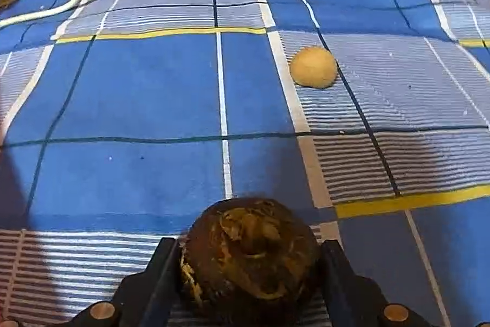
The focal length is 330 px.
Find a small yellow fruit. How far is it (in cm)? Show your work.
Pixel: (313, 64)
Opposite edges: (289, 67), (337, 67)
Size in the image = 337 - 289 = 48 px
Physical size ≈ 2.8 cm
Distance from the camera = focal length · physical size / size in the image = 330 · 2.8 / 48 = 19.2 cm
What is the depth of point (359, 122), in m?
0.173
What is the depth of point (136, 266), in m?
0.116
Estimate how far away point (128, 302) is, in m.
0.074
